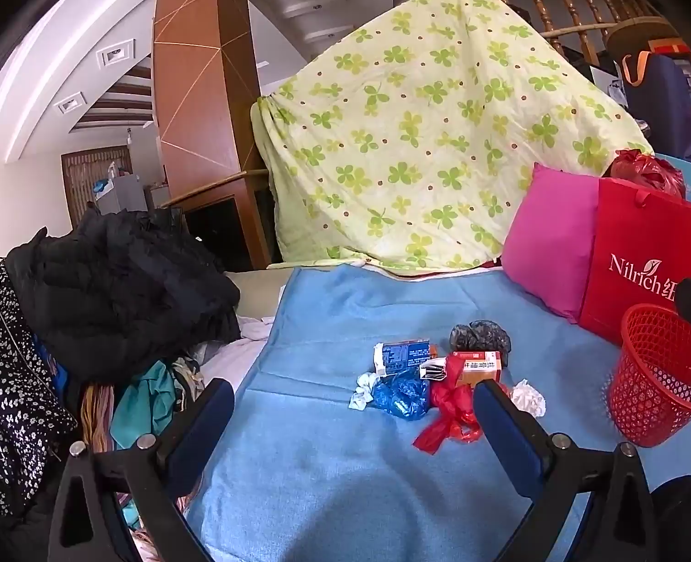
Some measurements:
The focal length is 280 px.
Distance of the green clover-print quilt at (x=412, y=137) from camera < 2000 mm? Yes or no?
yes
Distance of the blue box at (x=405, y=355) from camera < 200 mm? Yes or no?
no
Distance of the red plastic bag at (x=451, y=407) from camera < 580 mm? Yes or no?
yes
